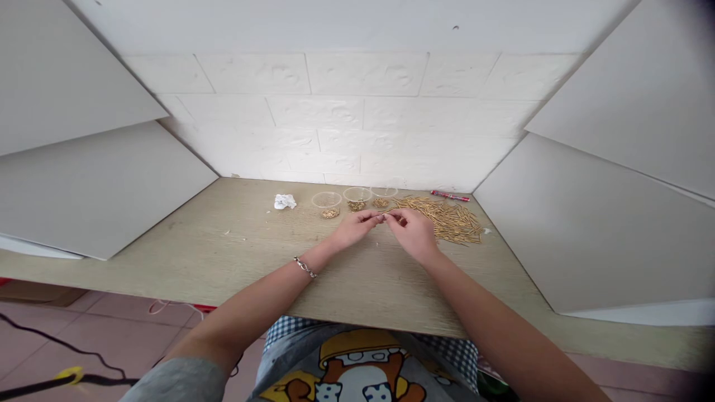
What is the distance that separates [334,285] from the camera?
0.966 feet

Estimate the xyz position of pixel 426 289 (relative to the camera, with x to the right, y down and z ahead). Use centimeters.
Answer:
(12.4, 18.8, 28.9)

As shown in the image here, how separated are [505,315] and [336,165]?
1.552ft

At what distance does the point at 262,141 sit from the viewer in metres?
0.451

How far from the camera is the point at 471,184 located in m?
0.499

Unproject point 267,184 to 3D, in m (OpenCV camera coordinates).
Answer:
(-0.261, -0.075, 0.555)

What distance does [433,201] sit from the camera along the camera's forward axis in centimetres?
48.4

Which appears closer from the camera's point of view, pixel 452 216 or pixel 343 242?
pixel 343 242

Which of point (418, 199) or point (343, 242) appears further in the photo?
point (418, 199)

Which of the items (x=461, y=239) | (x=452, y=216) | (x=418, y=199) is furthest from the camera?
(x=418, y=199)

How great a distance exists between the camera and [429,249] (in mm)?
264

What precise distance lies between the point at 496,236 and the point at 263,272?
48.5 centimetres

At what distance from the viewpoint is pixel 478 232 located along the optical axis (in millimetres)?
393

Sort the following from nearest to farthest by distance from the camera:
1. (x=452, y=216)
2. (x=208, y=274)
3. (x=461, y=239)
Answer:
(x=208, y=274), (x=461, y=239), (x=452, y=216)

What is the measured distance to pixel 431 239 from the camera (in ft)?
0.893

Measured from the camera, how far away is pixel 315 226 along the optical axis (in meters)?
0.405

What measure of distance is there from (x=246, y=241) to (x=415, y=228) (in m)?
0.342

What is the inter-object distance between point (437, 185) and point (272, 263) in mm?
482

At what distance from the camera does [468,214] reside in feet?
1.452

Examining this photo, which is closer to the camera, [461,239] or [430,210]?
[461,239]

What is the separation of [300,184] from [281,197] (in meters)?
0.107

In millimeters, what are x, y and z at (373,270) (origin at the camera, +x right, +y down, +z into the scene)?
(40, 161, 317)

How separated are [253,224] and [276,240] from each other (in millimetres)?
90
